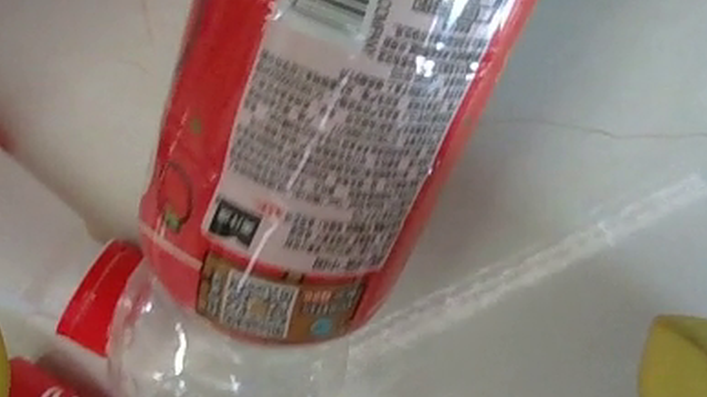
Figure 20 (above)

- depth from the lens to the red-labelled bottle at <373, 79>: 0.116 m
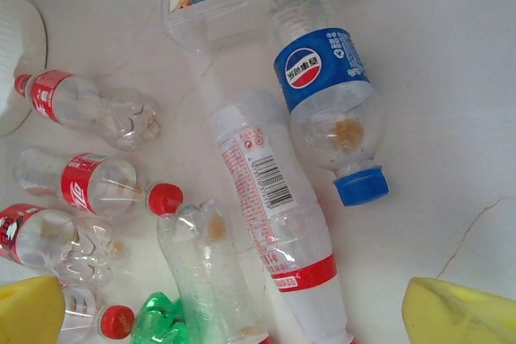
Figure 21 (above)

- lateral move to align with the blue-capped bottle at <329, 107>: 0.061 m to the right
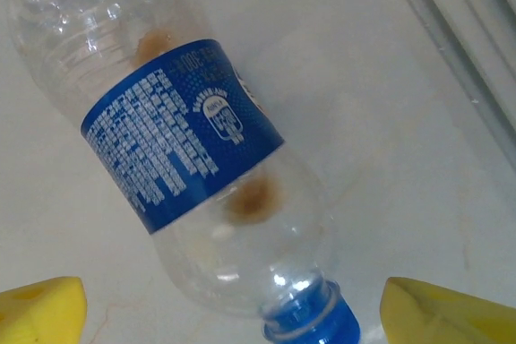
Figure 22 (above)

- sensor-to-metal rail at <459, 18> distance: 0.138 m
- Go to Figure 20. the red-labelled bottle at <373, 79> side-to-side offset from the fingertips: 0.008 m to the right
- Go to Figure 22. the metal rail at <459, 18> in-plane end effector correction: 0.089 m to the right, 0.064 m up
